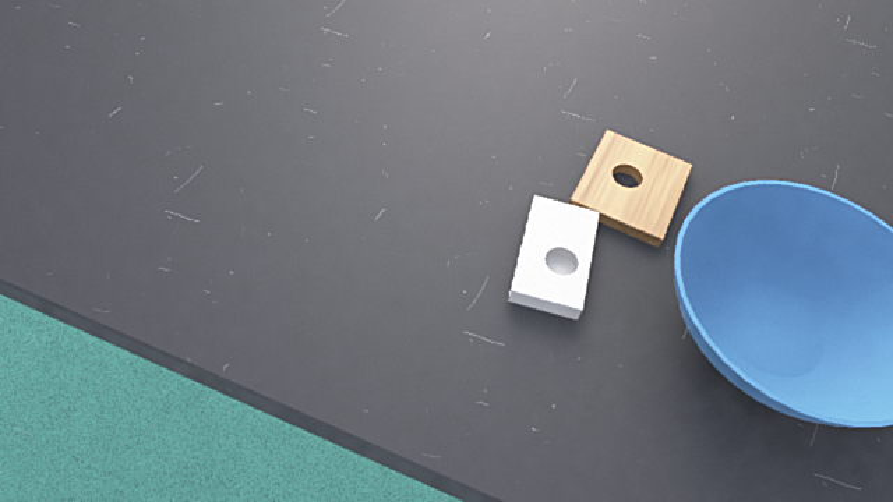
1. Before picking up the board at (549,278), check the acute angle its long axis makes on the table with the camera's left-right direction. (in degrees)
75 deg
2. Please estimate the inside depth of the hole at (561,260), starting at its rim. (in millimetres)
10 millimeters
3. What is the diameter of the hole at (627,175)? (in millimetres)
24 millimeters
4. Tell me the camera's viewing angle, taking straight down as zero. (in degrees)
34 deg
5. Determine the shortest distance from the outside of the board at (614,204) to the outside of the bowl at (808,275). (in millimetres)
27 millimeters
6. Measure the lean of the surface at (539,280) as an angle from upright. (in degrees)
90 deg
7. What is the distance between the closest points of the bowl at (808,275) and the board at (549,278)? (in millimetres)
55 millimeters
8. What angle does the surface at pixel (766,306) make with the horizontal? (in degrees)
0 deg
